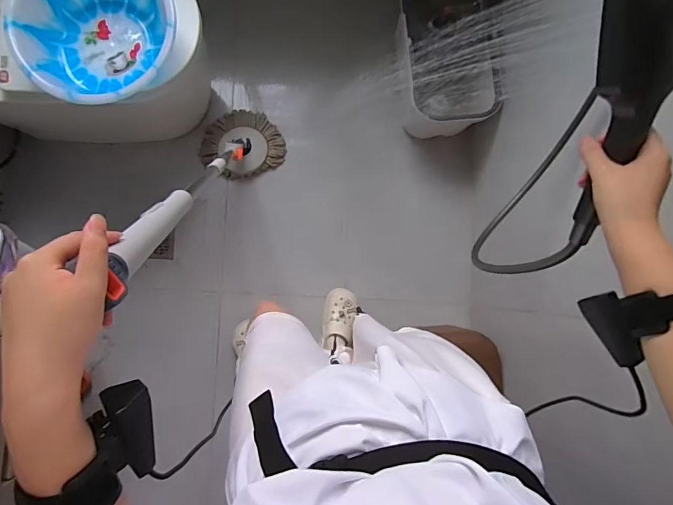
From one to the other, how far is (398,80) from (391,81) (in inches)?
0.94

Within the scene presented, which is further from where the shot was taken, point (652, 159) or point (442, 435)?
point (652, 159)

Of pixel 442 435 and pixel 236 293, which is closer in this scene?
pixel 442 435

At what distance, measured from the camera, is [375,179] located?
1.389 metres

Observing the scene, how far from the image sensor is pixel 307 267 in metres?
1.365

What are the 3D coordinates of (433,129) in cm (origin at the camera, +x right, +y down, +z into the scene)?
(28.3, -37.2, 129.4)

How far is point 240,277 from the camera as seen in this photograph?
1286 mm

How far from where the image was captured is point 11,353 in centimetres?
23.8

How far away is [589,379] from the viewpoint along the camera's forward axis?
2.484ft

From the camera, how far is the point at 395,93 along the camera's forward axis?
4.360 ft

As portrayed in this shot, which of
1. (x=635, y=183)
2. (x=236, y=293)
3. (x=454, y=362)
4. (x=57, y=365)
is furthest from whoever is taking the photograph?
(x=236, y=293)

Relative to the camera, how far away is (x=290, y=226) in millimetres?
1370

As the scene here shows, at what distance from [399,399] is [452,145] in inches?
41.18

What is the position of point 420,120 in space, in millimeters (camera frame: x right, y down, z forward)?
(249, -404, 1307)

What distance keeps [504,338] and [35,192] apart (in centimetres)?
146.5

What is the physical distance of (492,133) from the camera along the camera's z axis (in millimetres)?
1196

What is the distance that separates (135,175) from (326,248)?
0.657 m

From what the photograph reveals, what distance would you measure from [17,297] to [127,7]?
0.919m

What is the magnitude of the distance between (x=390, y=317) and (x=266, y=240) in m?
0.458

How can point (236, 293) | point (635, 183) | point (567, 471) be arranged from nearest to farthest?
point (635, 183) → point (567, 471) → point (236, 293)

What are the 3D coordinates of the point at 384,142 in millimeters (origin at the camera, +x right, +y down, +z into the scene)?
(146, -354, 1368)

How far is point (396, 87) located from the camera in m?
1.323

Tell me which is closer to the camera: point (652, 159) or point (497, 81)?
point (652, 159)
